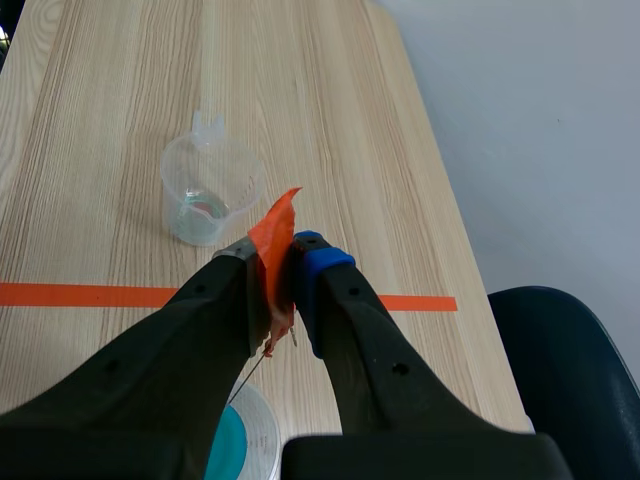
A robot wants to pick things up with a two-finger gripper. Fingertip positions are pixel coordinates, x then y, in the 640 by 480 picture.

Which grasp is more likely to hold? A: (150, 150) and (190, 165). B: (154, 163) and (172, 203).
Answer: A

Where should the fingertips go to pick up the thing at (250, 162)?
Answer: [[146, 148], [195, 164]]

